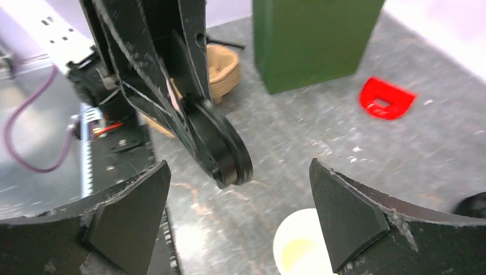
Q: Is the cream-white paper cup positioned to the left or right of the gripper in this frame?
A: right
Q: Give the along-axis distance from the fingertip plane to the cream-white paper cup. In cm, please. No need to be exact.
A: 1
